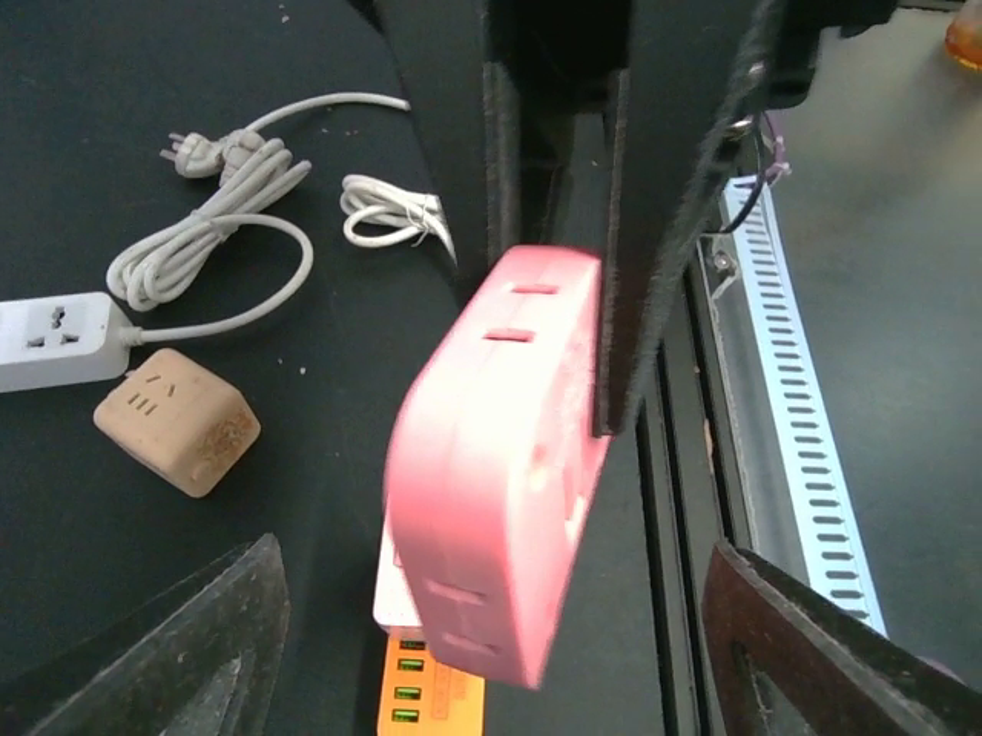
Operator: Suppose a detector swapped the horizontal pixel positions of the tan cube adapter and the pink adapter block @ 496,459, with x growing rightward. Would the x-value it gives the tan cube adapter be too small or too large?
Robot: too large
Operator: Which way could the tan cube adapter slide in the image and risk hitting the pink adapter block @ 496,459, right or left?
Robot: right
